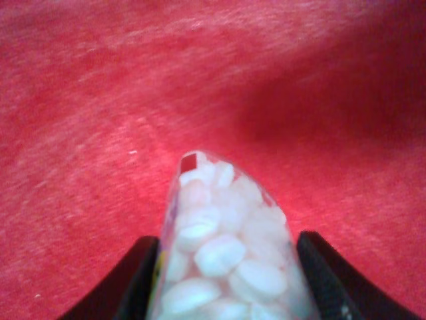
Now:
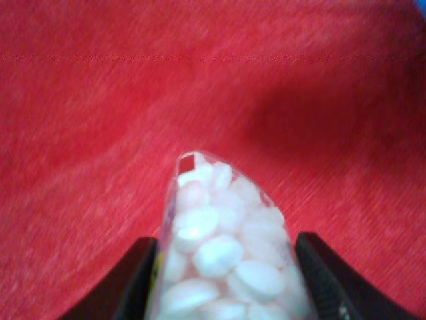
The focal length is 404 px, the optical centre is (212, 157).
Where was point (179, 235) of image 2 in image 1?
moved
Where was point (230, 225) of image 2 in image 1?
moved
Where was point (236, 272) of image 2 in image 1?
moved
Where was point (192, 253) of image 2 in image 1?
moved
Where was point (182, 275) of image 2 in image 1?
moved
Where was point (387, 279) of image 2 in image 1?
out of view
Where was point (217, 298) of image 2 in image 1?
moved
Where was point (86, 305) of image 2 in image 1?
on the gripper
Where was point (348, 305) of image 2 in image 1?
on the gripper
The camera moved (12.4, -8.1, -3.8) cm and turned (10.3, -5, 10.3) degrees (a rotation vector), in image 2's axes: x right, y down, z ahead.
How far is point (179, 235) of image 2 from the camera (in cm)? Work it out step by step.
Match in image 1: it moved, so can't triangulate
Estimated depth ~ 9.7 cm
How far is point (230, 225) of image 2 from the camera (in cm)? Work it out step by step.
Match in image 1: it moved, so can't triangulate
Estimated depth ~ 9.9 cm
